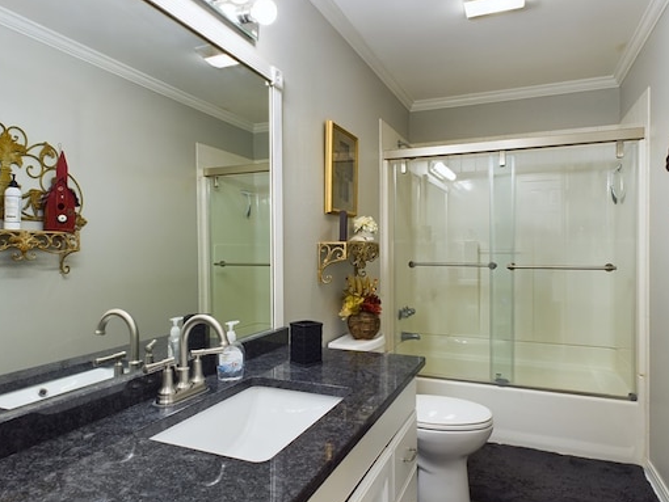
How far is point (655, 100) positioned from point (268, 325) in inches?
88.0

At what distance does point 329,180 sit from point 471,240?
4.52 ft

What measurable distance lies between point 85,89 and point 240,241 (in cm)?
71

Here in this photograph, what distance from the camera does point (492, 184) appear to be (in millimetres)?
3014

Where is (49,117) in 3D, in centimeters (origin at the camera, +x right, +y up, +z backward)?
(-60, 28, -94)

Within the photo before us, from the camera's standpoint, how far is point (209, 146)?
4.75 feet

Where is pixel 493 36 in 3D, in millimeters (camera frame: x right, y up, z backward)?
(930, 1256, -2536)

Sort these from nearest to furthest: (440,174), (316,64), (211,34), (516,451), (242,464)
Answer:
(242,464)
(211,34)
(316,64)
(516,451)
(440,174)

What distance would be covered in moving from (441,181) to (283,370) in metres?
2.17

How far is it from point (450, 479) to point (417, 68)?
247cm

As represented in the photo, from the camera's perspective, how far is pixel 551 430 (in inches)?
103

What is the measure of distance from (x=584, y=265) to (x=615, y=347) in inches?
21.3

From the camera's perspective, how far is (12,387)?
92cm

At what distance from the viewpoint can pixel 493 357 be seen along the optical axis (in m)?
3.00

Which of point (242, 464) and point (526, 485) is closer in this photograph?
point (242, 464)

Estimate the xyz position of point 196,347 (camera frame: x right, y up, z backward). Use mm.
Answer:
(-422, -294, -1400)

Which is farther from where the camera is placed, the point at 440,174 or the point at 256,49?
the point at 440,174

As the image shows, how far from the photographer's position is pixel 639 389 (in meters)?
2.49

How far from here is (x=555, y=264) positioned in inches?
119

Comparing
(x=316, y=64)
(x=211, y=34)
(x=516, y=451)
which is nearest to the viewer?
(x=211, y=34)

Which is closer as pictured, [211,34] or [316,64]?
[211,34]

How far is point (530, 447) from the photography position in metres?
2.65

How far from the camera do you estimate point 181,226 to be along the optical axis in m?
1.33
